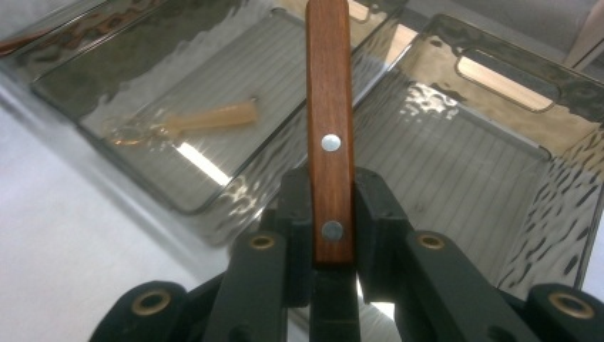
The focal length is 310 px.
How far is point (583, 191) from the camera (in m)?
0.201
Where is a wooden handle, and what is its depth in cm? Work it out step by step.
Pixel: (328, 107)
Edge pixels: (309, 132), (353, 131)
Span in pixels = sqrt((353 - 309)^2 + (132 - 131)^2) = 44 px
Physical span: about 1.3 cm
Depth = focal length * physical span / span in pixels = 310 * 1.3 / 44 = 9.2 cm
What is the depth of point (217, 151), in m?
0.270
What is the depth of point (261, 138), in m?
0.279
